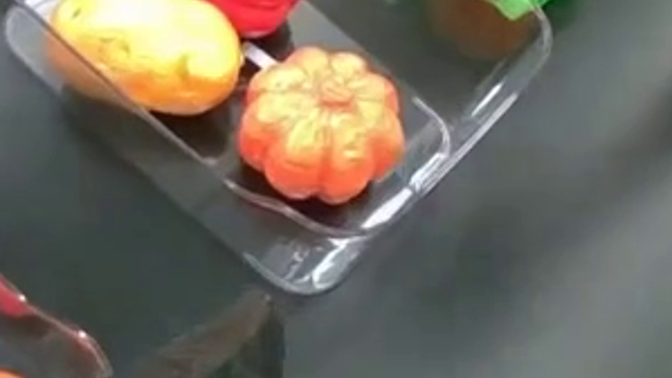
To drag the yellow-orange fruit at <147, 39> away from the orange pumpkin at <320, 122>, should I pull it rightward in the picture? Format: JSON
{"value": "no"}
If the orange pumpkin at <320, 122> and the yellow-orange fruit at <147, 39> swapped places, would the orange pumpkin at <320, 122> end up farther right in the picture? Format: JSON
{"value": "no"}
